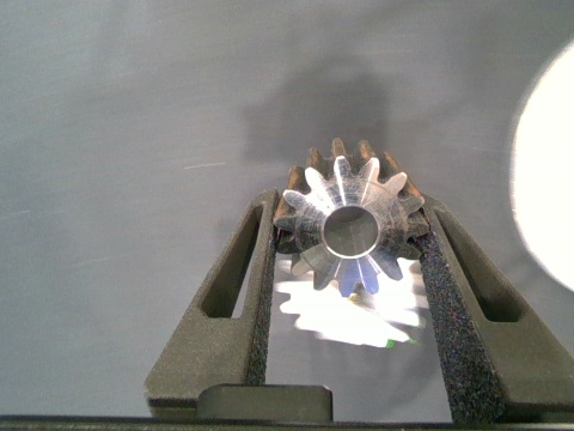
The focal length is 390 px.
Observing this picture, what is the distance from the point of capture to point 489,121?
0.160 m

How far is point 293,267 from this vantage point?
0.366 feet

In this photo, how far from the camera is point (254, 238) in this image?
0.104 metres

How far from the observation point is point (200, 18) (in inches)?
6.21

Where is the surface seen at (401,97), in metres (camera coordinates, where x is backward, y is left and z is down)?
(-0.160, -0.048, -0.050)

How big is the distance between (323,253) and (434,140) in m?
0.090

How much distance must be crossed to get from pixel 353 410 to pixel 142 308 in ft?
0.388

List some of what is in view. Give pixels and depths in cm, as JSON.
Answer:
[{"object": "silver gear", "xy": [347, 225], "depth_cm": 10.4}]

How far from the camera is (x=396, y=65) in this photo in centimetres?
15.7

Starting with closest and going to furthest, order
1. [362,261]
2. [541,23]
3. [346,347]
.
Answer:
[362,261], [541,23], [346,347]

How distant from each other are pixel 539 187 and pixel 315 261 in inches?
4.79

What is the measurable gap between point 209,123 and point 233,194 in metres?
0.032

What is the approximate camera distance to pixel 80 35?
0.162m

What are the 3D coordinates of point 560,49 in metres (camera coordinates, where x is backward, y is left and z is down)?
(-0.151, -0.113, -0.068)

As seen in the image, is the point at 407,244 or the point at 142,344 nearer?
the point at 407,244

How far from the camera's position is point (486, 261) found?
0.293 ft

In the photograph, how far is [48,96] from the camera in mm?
168

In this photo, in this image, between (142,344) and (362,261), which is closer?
(362,261)
